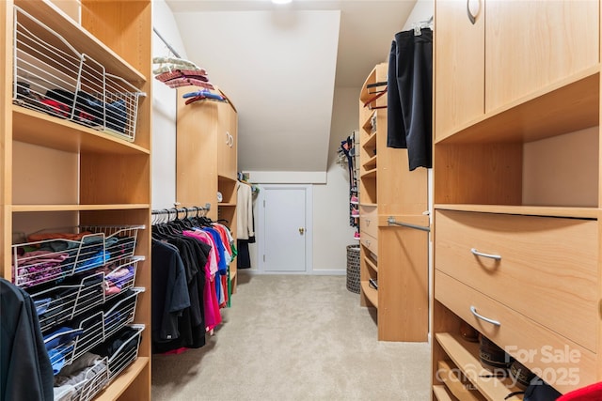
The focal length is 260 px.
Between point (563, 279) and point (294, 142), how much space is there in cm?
337

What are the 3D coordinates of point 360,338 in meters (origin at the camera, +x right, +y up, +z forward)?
(0.51, -1.18, 2.21)

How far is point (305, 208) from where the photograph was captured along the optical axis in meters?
4.29

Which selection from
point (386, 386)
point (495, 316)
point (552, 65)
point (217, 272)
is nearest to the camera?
point (552, 65)

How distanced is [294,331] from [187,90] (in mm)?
2579

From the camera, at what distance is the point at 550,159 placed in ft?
3.26

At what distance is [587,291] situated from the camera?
1.82 ft

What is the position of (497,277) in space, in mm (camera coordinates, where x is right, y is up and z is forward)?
(611, -240, 805)

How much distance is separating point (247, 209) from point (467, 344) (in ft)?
9.52

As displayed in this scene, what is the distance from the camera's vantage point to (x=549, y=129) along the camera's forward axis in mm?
898

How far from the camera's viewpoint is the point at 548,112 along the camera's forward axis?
748 mm

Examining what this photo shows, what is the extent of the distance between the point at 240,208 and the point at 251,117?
1.21 m

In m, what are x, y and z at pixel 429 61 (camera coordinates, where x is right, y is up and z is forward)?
(0.66, 0.72, 1.33)

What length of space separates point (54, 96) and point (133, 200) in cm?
56

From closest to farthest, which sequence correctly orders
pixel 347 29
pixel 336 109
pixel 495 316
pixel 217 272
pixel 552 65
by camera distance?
pixel 552 65, pixel 495 316, pixel 217 272, pixel 347 29, pixel 336 109

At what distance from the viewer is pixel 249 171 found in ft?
13.8

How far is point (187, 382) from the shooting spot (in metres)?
1.68

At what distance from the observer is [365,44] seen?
2939 mm

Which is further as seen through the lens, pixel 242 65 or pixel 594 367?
pixel 242 65

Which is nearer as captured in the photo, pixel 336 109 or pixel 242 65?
pixel 242 65

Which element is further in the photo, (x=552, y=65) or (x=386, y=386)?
(x=386, y=386)

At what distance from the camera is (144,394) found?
55.0 inches

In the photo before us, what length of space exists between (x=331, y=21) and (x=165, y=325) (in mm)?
2939
